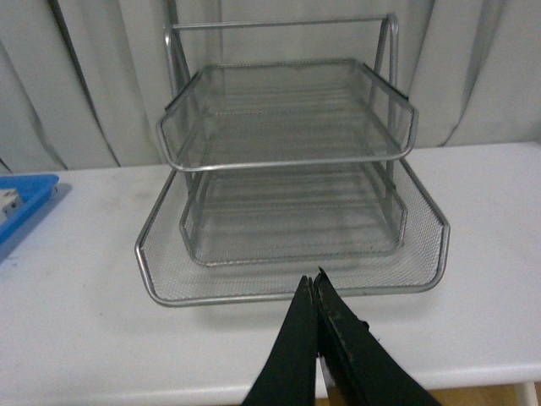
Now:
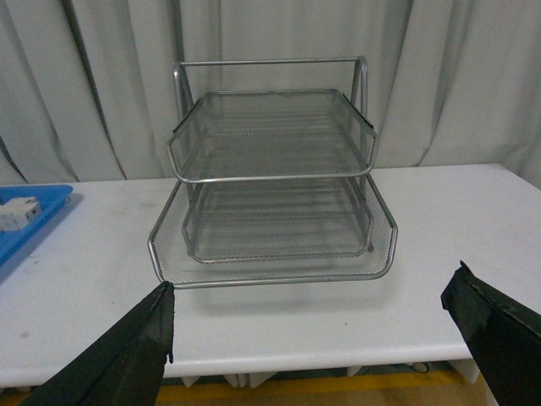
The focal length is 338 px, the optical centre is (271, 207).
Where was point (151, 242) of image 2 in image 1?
[139, 247]
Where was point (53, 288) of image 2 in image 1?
[33, 296]
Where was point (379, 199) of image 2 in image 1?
[420, 187]
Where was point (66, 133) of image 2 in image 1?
[48, 115]
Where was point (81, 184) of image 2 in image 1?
[69, 173]
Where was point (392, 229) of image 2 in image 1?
[442, 227]
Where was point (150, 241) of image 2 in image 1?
[138, 246]
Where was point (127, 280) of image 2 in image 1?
[118, 285]
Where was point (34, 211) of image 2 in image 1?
[13, 205]
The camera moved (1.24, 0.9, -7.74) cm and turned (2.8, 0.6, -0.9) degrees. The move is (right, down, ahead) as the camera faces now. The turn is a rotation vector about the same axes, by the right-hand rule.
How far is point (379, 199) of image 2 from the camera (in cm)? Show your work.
Same point in image 1: (420, 187)
Lens distortion: small
Corrected for the turn = (420, 187) rotated by (-2.8, -0.6, 0.9) degrees = (416, 206)
Disparity in x = 416 - 379 = 37 px
Pixels from centre = 416 - 271 = 145 px
Depth = (focal length * move right - pixels from centre * move ahead) / disparity = (338 * 1.24 - 145 * (-7.74)) / 37 = (419.12 - (-1122.3)) / 37 = 1541.42 / 37 = 41.7 cm
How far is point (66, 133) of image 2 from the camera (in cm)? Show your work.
Same point in image 1: (48, 115)
Lens distortion: small
Corrected for the turn = (48, 115) rotated by (-2.8, -0.6, 0.9) degrees = (47, 128)
Disparity in x = 47 - 66 = -19 px
Pixels from centre = 47 - 271 = -224 px
Depth = (focal length * move right - pixels from centre * move ahead) / disparity = (338 * 1.24 - (-224) * (-7.74)) / (-19) = (419.12 - 1733.76) / (-19) = -1314.64 / (-19) = 69.2 cm
